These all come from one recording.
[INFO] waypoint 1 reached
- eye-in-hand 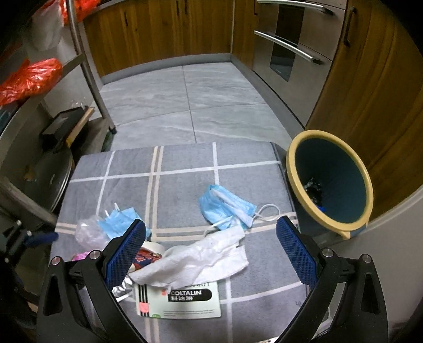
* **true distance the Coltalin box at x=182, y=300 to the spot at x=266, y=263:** 142 mm
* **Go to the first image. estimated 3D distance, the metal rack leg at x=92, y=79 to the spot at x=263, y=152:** 716 mm
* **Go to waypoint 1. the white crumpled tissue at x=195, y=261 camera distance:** 188 mm
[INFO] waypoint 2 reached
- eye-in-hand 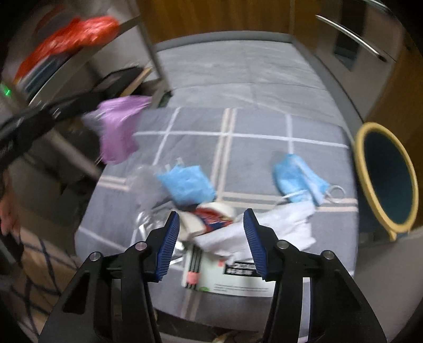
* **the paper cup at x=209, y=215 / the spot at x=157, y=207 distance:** 96 mm
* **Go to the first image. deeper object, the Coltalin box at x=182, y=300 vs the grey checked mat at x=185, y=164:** the grey checked mat
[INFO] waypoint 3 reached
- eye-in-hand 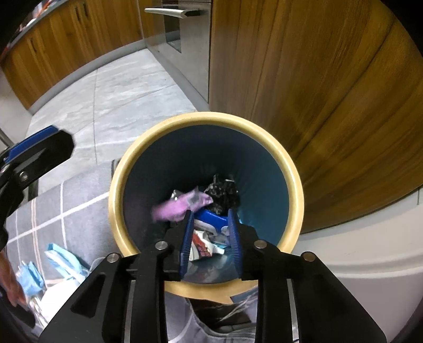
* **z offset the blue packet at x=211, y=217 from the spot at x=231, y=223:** 224 mm
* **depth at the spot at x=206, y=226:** 340 mm
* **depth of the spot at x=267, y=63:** 194 mm
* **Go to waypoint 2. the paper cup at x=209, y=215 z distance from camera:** 178 mm
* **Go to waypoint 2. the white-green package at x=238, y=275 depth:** 181 mm
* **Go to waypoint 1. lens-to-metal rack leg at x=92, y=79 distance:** 458 mm
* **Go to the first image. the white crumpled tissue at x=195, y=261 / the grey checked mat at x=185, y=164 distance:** 198 mm
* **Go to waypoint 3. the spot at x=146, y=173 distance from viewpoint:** 247 mm
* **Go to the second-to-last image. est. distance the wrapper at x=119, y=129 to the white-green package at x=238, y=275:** 212 mm
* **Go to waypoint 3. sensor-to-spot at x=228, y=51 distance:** 256 mm
